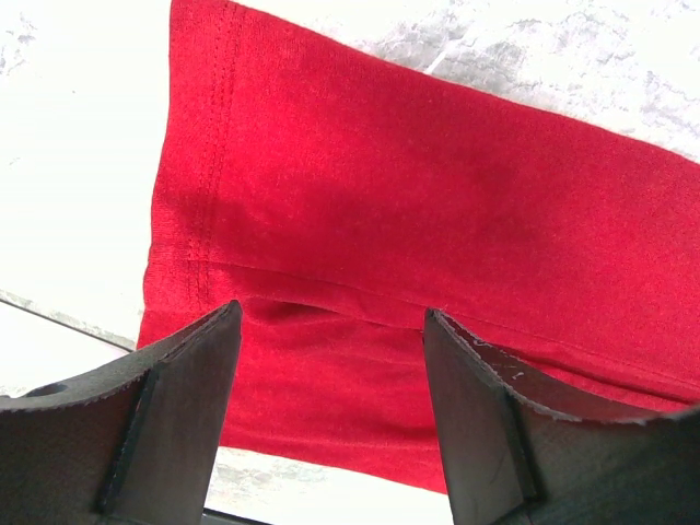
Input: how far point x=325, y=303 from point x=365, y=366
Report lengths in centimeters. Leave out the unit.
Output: 6.0
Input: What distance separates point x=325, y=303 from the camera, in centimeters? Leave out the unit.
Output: 19.8
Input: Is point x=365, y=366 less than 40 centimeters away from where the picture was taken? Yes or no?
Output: Yes
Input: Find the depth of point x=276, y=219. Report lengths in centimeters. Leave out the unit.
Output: 19.5
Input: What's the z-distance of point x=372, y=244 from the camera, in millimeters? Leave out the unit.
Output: 203
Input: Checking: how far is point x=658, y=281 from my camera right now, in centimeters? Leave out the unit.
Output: 21.1
